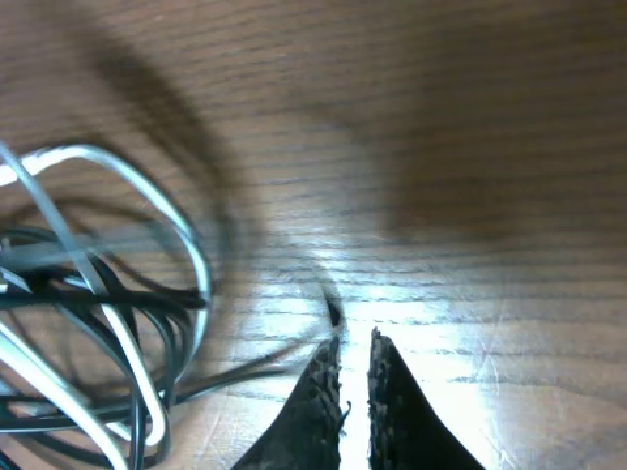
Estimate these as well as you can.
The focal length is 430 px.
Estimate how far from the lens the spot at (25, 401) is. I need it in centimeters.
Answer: About 18.3 cm
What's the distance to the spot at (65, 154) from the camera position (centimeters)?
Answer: About 15.8 cm
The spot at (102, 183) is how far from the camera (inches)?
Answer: About 6.2 in
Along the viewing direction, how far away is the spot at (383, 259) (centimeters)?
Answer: About 13.4 cm
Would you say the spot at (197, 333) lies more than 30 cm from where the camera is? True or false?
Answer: False
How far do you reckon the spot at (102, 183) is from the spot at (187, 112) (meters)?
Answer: About 0.042 m
